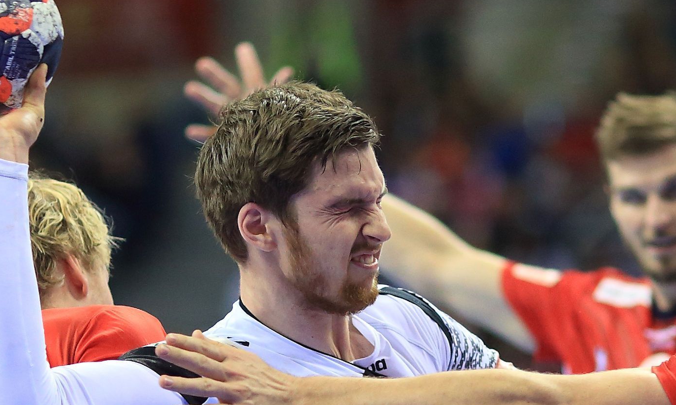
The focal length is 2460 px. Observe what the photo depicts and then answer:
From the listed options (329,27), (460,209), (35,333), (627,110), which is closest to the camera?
(35,333)

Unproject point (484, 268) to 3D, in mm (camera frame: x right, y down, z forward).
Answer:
(684, 306, 11439)

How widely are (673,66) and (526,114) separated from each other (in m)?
3.14

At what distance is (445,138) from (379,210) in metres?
19.0

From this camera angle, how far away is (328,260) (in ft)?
20.4

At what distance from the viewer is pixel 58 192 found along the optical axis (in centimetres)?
722

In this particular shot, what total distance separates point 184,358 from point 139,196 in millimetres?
21352

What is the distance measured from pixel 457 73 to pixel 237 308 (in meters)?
20.5

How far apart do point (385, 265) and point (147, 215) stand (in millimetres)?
15959

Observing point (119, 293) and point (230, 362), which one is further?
point (119, 293)

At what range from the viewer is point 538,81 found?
97.9ft

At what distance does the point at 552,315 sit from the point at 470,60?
62.2ft

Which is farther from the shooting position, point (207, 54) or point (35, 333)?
point (207, 54)

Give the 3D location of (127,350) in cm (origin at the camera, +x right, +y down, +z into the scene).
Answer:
(-54, 38, 629)

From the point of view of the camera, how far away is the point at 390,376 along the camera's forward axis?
676 cm

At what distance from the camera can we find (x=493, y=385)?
18.8ft

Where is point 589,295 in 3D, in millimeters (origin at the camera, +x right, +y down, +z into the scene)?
(1127, 419, 10989)

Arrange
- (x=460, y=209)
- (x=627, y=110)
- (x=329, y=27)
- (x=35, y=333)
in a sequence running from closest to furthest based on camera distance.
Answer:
(x=35, y=333) < (x=627, y=110) < (x=460, y=209) < (x=329, y=27)

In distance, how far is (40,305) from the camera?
605 centimetres

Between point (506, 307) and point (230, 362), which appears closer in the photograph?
point (230, 362)

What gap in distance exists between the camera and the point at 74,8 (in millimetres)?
28533

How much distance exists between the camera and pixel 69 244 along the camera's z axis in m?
6.96

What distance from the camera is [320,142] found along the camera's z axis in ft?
20.2
